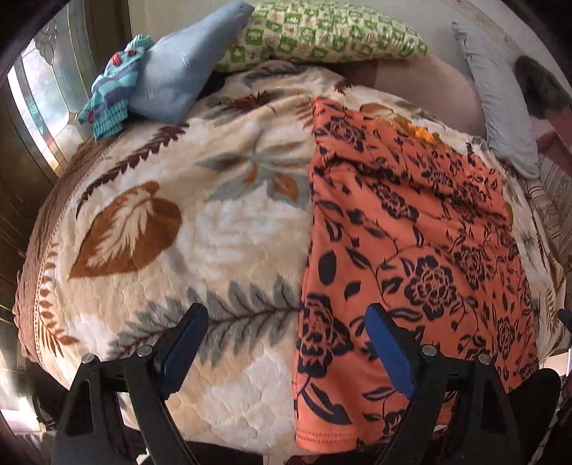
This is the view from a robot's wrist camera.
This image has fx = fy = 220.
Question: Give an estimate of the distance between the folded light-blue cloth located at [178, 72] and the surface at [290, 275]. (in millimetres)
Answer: 399 mm

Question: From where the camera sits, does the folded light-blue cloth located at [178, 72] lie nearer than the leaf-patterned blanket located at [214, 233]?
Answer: no

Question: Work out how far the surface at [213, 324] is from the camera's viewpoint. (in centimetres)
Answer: 17.5 cm

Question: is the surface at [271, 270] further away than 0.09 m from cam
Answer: yes

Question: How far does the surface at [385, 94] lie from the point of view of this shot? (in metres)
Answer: 0.442 m

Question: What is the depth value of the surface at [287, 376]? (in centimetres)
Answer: 16.2 cm

